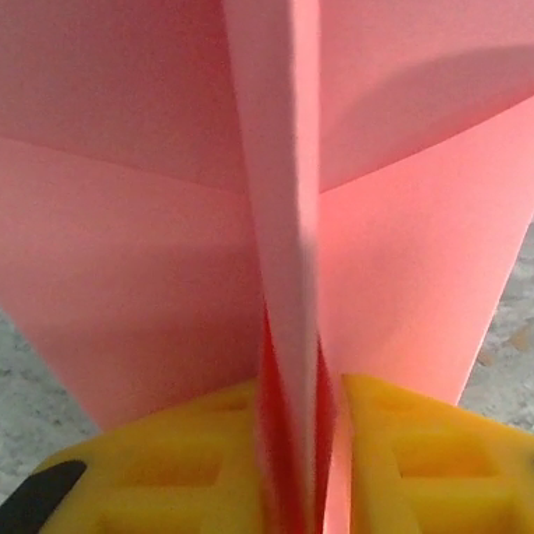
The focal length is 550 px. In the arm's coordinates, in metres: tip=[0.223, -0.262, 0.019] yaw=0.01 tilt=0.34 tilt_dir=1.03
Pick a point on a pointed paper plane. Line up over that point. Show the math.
Pointed paper plane: pixel (99, 73)
Going straight down, the gripper lands at: (308, 405)
Gap right in the image ≈ -0.030 m
Gap up in the image ≈ 0.055 m
Image right, in the arm's axes = (cos(yaw), sin(yaw)) = (cos(0.01), sin(0.01)) = (1.000, 0.010)
Image up, in the arm's axes = (-sin(yaw), cos(yaw)) = (-0.010, 1.000)
Move = gap right × image right + gap up × image up = -0.030 × (1.000, 0.010) + 0.055 × (-0.010, 1.000) = (-0.031, 0.055) m
New position = tip + move = (0.223, -0.262) + (-0.031, 0.055) = (0.192, -0.207) m
Length of the move = √((-0.031)² + 0.055²) = 0.063 m
Lined up before the move (within 0.02 m)? 0.063 ≥ 0.02, so no
